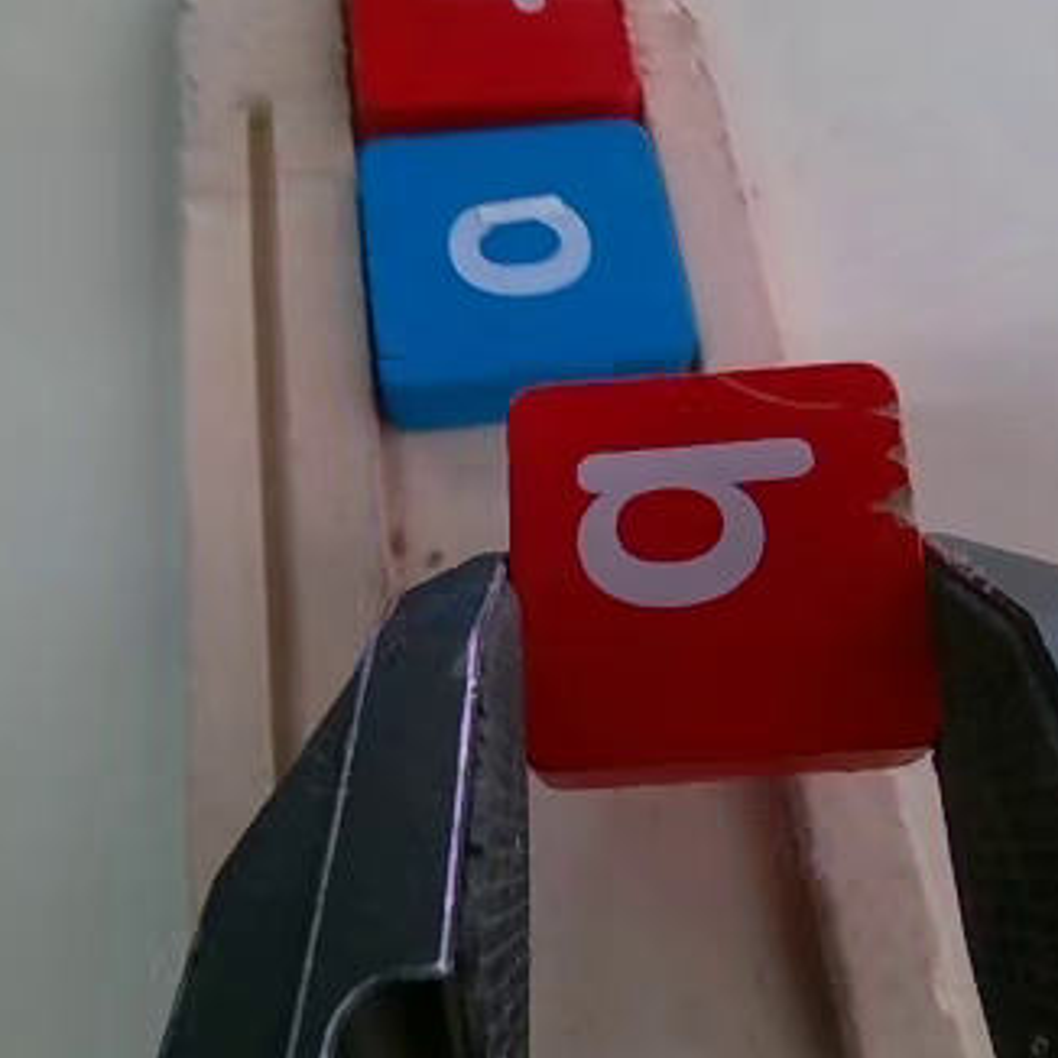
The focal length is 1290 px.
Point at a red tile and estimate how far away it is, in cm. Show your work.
Location: (718, 550)
Edge pixels: (517, 592), (921, 559)
Size in the image = √((921 - 517)² + (592 - 559)²) = 405 px
True size ≈ 3.0 cm
Depth = focal length · true size / size in the image = 1290 · 3.0 / 405 = 9.6 cm
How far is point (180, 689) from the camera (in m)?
0.116
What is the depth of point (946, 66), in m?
0.154
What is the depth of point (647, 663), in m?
0.092
